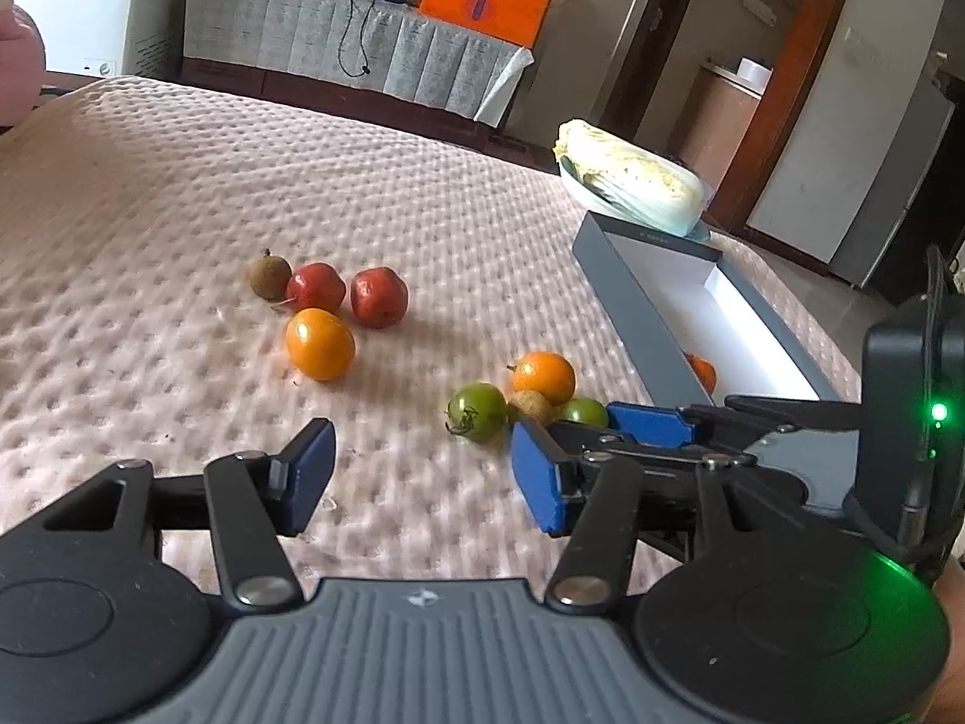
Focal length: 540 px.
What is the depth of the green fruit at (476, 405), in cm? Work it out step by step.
Actual span ≈ 2.9 cm
Edge pixels: (476, 383), (476, 442)
Span in pixels = 442 − 383 = 59 px
Depth = focal length × actual span / span in pixels = 540 × 2.9 / 59 = 26.5 cm
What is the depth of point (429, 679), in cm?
4.4
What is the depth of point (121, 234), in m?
0.310
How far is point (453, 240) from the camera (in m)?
0.436
